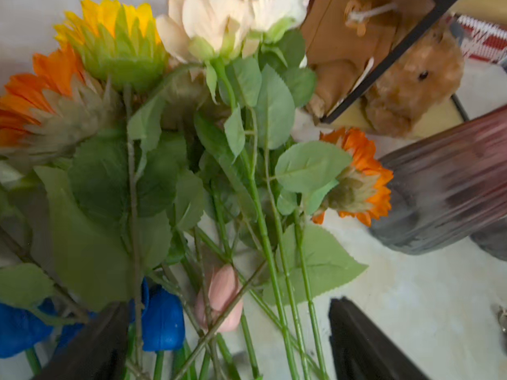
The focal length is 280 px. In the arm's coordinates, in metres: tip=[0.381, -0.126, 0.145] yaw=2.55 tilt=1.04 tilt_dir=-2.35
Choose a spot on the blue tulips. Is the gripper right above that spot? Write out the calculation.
Blue tulips: pixel (164, 320)
Where the gripper would land: (178, 324)
Error right in the image ≈ -0.011 m
Error up in the image ≈ 0.001 m
Image right, in the arm's axes = (cos(yaw), sin(yaw)) = (cos(2.55), sin(2.55)) = (-0.830, 0.558)
Image up, in the arm's axes = (-sin(yaw), cos(yaw)) = (-0.558, -0.830)
Move = error right × image right + error up × image up = -0.011 × (-0.830, 0.558) + 0.001 × (-0.558, -0.830) = (0.009, -0.007) m
New position = tip + move = (0.381, -0.126) + (0.009, -0.007) = (0.390, -0.133) m
Distance to move = √(0.009² + (-0.007)²) = 0.011 m
Lined up (within 0.02 m)? 0.011 < 0.02, so yes
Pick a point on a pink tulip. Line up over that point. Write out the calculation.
Pink tulip: pixel (220, 296)
Where the gripper would land: (178, 324)
Error right in the image ≈ 0.028 m
Error up in the image ≈ 0.016 m
Image right, in the arm's axes = (cos(yaw), sin(yaw)) = (cos(2.55), sin(2.55)) = (-0.830, 0.558)
Image up, in the arm's axes = (-sin(yaw), cos(yaw)) = (-0.558, -0.830)
Move = error right × image right + error up × image up = 0.028 × (-0.830, 0.558) + 0.016 × (-0.558, -0.830) = (-0.032, 0.002) m
New position = tip + move = (0.381, -0.126) + (-0.032, 0.002) = (0.349, -0.124) m
Distance to move = √((-0.032)² + 0.002²) = 0.032 m
Lined up already (within 0.02 m)? 0.032 ≥ 0.02, so no
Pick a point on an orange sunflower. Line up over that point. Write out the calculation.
Orange sunflower: pixel (44, 100)
Where the gripper would land: (178, 324)
Error right in the image ≈ -0.102 m
Error up in the image ≈ 0.110 m
Image right, in the arm's axes = (cos(yaw), sin(yaw)) = (cos(2.55), sin(2.55)) = (-0.830, 0.558)
Image up, in the arm's axes = (-sin(yaw), cos(yaw)) = (-0.558, -0.830)
Move = error right × image right + error up × image up = -0.102 × (-0.830, 0.558) + 0.110 × (-0.558, -0.830) = (0.023, -0.148) m
New position = tip + move = (0.381, -0.126) + (0.023, -0.148) = (0.404, -0.274) m
Distance to move = √(0.023² + (-0.148)²) = 0.150 m
Lined up already (within 0.02 m)? 0.150 ≥ 0.02, so no
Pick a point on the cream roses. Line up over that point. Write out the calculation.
Cream roses: pixel (235, 2)
Where the gripper would land: (178, 324)
Error right in the image ≈ 0.006 m
Error up in the image ≈ 0.178 m
Image right, in the arm's axes = (cos(yaw), sin(yaw)) = (cos(2.55), sin(2.55)) = (-0.830, 0.558)
Image up, in the arm's axes = (-sin(yaw), cos(yaw)) = (-0.558, -0.830)
Move = error right × image right + error up × image up = 0.006 × (-0.830, 0.558) + 0.178 × (-0.558, -0.830) = (-0.104, -0.144) m
New position = tip + move = (0.381, -0.126) + (-0.104, -0.144) = (0.277, -0.270) m
Distance to move = √((-0.104)² + (-0.144)²) = 0.178 m
Lined up already (within 0.02 m)? 0.178 ≥ 0.02, so no
